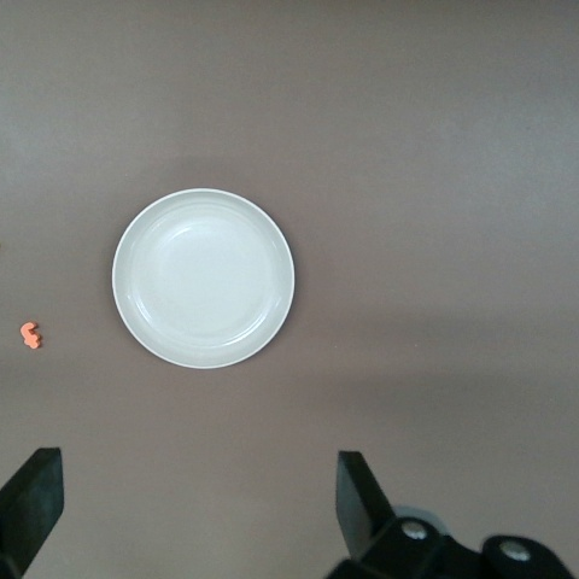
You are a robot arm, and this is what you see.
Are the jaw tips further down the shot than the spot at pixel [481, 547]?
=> nope
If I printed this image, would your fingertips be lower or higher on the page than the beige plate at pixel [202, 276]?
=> lower
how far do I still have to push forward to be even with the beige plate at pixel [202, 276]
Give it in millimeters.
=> 371 mm
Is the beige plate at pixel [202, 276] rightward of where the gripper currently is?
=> nope
